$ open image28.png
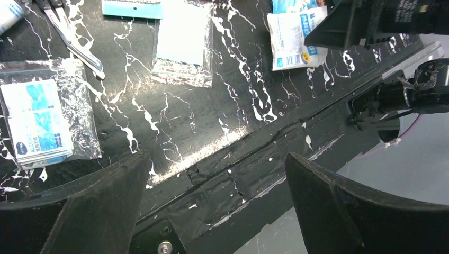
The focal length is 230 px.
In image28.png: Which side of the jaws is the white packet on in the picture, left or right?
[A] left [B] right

[B] right

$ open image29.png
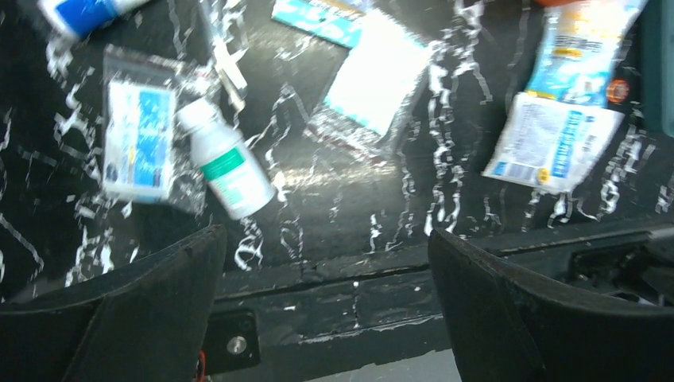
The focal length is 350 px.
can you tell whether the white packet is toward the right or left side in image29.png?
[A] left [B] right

[B] right

